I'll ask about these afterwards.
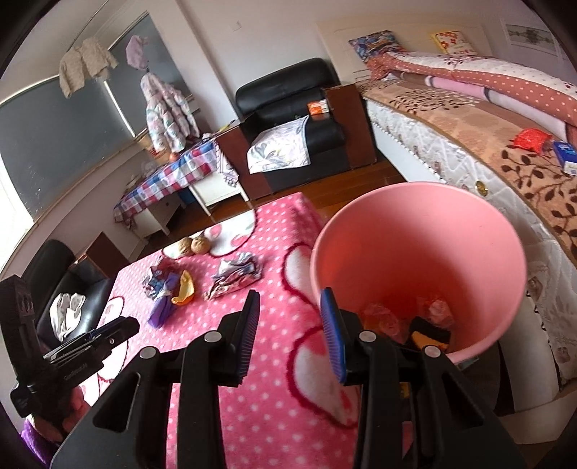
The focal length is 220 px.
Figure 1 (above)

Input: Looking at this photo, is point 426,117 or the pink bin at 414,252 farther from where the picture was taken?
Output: point 426,117
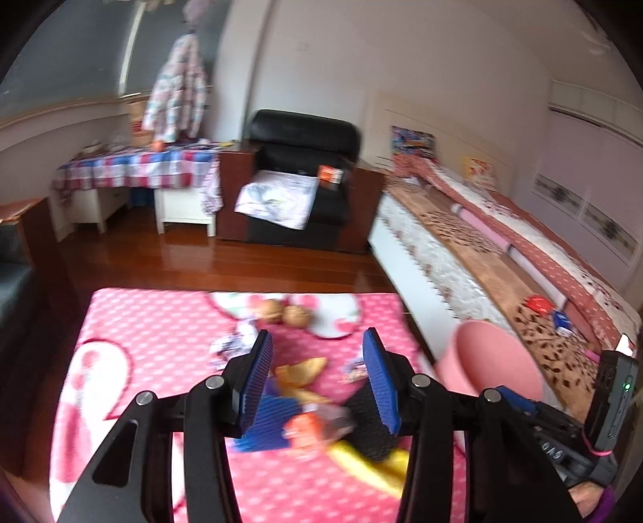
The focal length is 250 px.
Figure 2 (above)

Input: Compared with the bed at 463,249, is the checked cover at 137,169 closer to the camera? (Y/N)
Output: N
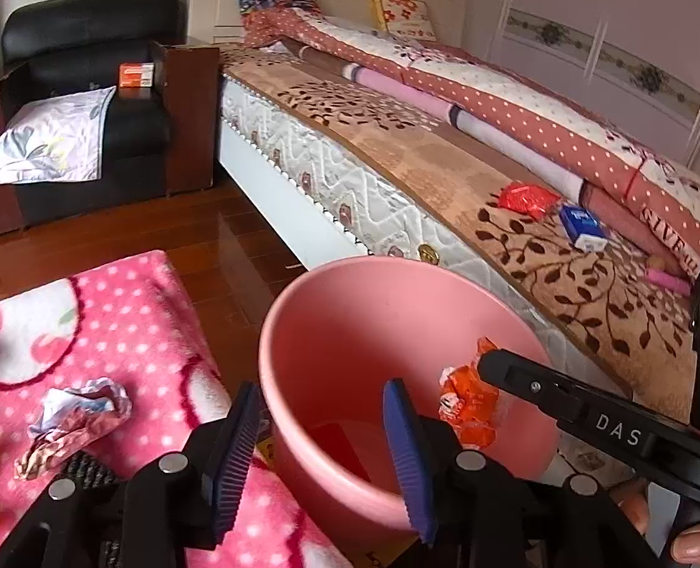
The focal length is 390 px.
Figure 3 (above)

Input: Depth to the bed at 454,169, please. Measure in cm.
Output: roughly 60.0 cm
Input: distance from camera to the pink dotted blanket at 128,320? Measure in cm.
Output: roughly 25.3 cm
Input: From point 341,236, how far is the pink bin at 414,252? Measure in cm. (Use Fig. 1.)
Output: roughly 13.1 cm
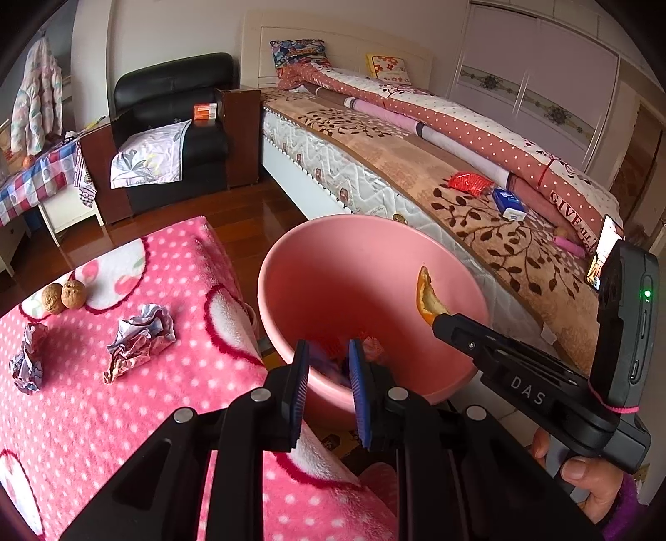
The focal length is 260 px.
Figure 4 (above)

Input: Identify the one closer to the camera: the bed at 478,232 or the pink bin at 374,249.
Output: the pink bin
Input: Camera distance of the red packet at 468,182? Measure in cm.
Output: roughly 43.7 cm
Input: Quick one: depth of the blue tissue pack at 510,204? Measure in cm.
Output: roughly 39.1 cm
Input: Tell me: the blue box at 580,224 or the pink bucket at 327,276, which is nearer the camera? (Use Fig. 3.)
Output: the pink bucket
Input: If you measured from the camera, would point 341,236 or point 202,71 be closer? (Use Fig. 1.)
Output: point 341,236
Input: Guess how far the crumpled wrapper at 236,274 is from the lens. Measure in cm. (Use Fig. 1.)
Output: roughly 27.6 cm
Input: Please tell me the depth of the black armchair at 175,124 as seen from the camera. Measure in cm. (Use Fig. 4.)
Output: roughly 98.0 cm
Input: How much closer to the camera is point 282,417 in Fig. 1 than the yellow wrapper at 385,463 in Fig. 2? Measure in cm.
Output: 5.4 cm
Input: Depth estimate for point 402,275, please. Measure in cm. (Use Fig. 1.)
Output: roughly 31.9 cm
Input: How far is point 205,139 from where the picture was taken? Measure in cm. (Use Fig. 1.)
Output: roughly 139.9 cm
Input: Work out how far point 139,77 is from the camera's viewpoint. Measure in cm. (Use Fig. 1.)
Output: roughly 143.8 cm
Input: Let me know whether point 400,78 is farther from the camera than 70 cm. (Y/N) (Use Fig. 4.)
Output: Y
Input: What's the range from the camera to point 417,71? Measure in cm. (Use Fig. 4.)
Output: roughly 165.5 cm
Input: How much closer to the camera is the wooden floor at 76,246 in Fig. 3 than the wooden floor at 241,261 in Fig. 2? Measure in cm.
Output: 30.9 cm
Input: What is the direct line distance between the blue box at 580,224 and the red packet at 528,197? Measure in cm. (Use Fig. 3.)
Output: roughly 8.6 cm
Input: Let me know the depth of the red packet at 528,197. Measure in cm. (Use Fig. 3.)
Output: roughly 50.7 cm
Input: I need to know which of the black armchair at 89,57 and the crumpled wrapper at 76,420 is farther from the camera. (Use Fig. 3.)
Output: the black armchair
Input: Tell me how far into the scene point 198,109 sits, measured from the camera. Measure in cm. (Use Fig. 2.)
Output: roughly 121.9 cm
